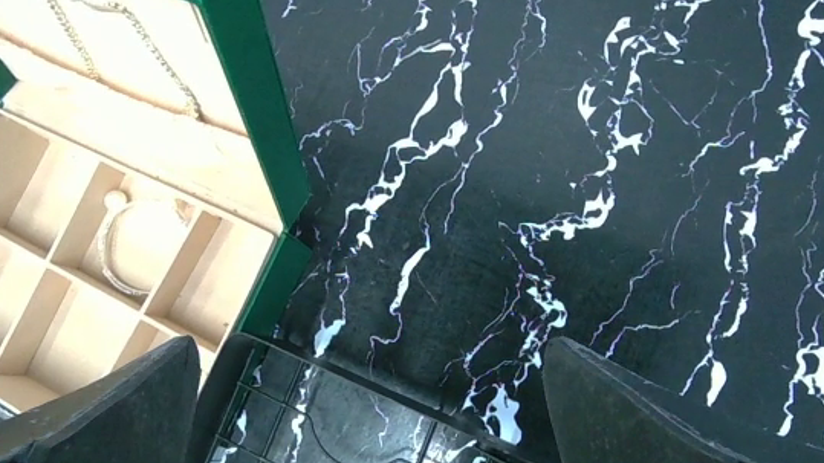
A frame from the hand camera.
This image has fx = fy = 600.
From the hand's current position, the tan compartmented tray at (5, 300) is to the left.
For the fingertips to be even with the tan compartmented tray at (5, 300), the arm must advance 18.5 centimeters.
